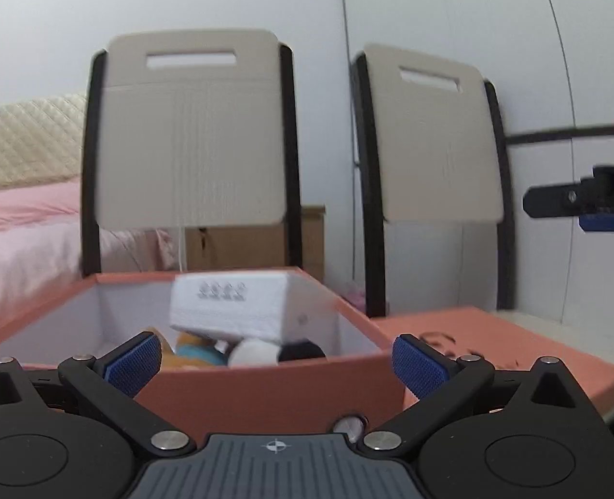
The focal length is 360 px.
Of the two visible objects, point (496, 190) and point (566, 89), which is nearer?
point (566, 89)

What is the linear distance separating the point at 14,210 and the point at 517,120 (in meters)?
1.260

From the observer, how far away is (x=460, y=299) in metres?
0.885

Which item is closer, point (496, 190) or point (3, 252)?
point (3, 252)

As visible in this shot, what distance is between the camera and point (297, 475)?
0.168 ft

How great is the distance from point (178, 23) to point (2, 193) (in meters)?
0.990

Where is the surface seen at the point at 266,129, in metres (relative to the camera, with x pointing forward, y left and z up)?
(0.539, 0.060, 0.186)

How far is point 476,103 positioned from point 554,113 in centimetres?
17.2

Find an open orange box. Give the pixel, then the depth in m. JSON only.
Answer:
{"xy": [231, 389], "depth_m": 0.183}

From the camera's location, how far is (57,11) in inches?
41.84

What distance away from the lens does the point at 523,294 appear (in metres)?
0.655

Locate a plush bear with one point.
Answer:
(195, 350)

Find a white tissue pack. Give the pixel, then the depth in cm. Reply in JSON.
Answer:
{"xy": [238, 307], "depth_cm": 29.2}

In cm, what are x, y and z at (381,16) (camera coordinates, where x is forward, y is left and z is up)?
(114.2, -29.9, 87.7)

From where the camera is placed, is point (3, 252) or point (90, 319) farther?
point (90, 319)

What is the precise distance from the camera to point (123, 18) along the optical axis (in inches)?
45.89

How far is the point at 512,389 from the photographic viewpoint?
8.5 centimetres

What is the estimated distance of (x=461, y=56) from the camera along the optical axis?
2.538ft

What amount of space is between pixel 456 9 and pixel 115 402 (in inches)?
41.58

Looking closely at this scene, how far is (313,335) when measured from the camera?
0.991ft
